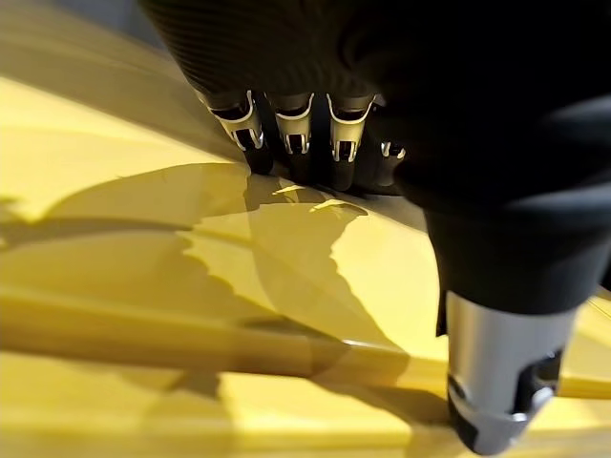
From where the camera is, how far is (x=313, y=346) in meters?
0.086

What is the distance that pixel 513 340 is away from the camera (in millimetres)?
63

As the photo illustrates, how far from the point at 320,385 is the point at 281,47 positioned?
84 mm

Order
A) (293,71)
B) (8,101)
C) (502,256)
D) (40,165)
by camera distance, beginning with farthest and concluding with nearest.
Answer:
(8,101) → (40,165) → (293,71) → (502,256)

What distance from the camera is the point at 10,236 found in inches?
2.90

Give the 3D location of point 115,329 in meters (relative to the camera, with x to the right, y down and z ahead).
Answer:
(-0.044, 0.019, 0.068)

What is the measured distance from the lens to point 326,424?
7.1cm

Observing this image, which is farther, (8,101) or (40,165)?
(8,101)

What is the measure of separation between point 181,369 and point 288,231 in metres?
0.072

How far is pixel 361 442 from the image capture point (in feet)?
0.243

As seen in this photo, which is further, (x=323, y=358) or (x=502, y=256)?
(x=323, y=358)

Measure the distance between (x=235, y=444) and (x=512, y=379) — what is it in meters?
0.062

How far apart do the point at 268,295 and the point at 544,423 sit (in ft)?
0.370

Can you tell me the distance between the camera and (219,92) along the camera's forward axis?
94 millimetres

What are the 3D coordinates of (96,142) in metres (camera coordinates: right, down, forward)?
(-0.089, -0.043, 0.123)

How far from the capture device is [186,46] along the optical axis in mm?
74

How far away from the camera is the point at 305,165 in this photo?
0.568 feet

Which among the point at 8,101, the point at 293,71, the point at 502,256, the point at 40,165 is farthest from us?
the point at 8,101

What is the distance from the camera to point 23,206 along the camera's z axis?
83 millimetres

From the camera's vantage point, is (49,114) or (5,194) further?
(49,114)

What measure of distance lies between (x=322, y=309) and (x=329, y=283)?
0.015 m

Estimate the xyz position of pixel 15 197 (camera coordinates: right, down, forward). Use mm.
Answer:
(-84, -14, 84)

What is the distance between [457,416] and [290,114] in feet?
0.441
